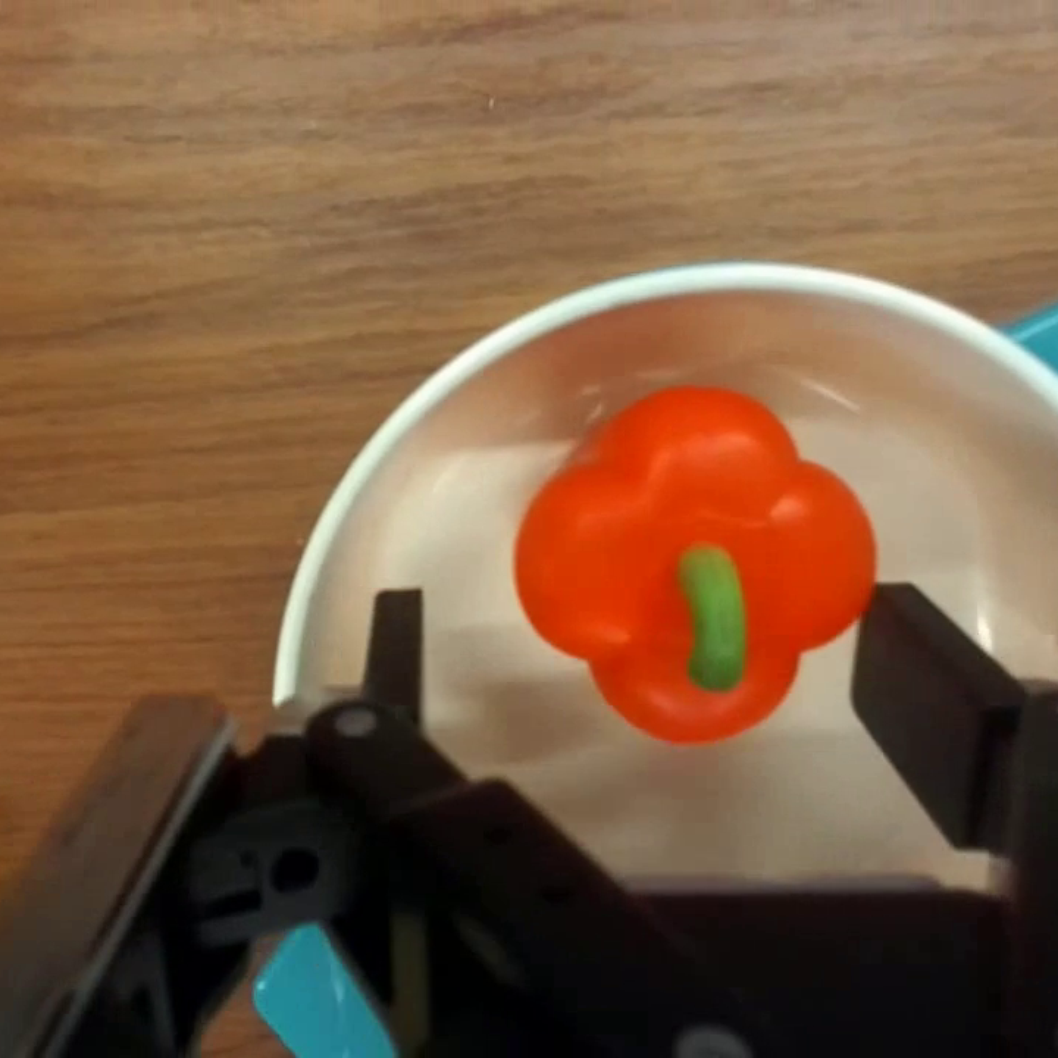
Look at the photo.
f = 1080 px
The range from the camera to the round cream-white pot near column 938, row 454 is 17.8 centimetres.
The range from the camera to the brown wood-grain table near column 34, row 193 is 21.8 centimetres.
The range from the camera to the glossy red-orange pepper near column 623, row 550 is 16.4 centimetres.
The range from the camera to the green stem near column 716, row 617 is 15.3 centimetres.
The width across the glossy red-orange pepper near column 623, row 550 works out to 4.8 centimetres.
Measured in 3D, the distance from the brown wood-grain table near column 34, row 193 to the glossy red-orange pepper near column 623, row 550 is 14.3 centimetres.
